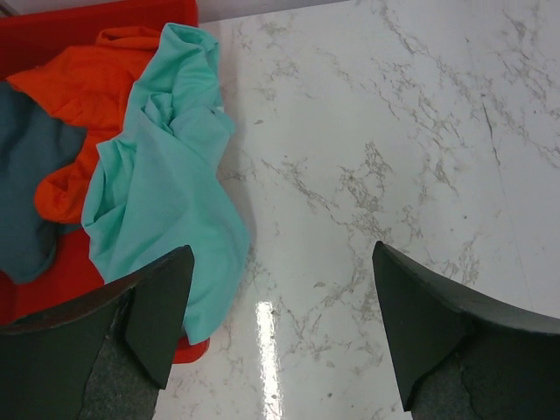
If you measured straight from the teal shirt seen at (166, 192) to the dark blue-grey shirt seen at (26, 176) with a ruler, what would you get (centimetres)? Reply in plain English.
Measured in 3D, the distance from the teal shirt seen at (166, 192) to the dark blue-grey shirt seen at (26, 176) is 18.7 cm.
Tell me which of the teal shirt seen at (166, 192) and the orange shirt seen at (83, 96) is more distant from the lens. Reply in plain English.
When the teal shirt seen at (166, 192) and the orange shirt seen at (83, 96) are compared by camera distance, the farther is the orange shirt.
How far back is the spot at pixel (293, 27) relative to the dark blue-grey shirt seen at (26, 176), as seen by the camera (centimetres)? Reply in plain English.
From the camera, the spot at pixel (293, 27) is more distant than the dark blue-grey shirt seen at (26, 176) by 8.8 cm.
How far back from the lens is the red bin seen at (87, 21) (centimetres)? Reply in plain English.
Looking through the camera, the red bin seen at (87, 21) is about 42.8 cm away.
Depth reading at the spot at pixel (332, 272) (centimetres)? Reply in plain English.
Measured from the camera, the spot at pixel (332, 272) is 41.7 cm away.
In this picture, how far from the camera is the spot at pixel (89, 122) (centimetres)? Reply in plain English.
In camera coordinates, the spot at pixel (89, 122) has a depth of 43.1 cm.
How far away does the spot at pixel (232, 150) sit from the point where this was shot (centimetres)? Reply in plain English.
The camera sees the spot at pixel (232, 150) at a depth of 46.1 cm.
